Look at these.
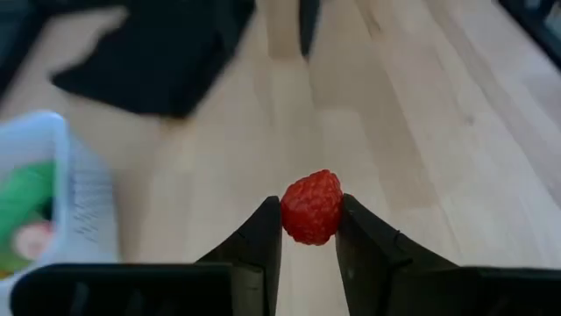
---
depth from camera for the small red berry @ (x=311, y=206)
9.3 cm

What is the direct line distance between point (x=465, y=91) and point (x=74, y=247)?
39.7 cm

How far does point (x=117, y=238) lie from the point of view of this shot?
26.6 cm

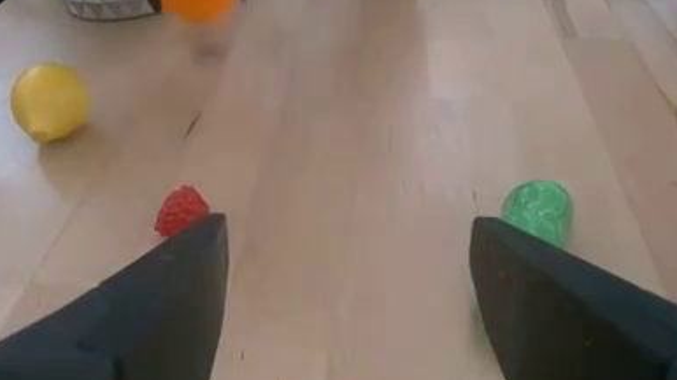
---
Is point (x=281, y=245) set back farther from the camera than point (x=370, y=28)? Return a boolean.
False

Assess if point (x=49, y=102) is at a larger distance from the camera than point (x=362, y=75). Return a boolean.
False

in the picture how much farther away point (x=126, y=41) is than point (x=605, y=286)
34.8 cm

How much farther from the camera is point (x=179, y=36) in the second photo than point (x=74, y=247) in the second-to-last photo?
23.0 cm

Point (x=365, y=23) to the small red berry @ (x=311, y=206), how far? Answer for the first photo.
38.5 cm

